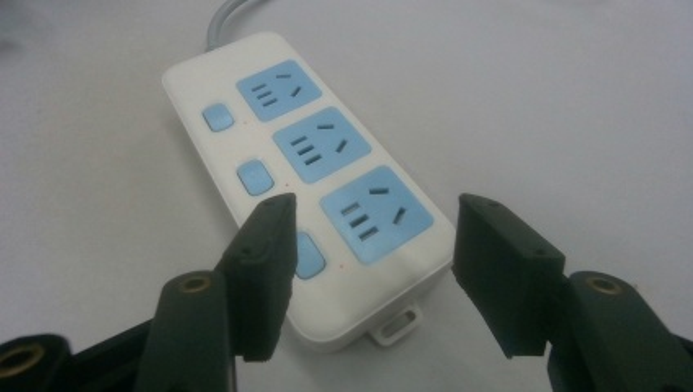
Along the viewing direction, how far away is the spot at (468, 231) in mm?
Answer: 93 mm
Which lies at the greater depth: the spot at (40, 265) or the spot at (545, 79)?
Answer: The spot at (545, 79)
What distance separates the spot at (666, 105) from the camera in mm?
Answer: 209 mm
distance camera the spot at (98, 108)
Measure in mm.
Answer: 212 mm
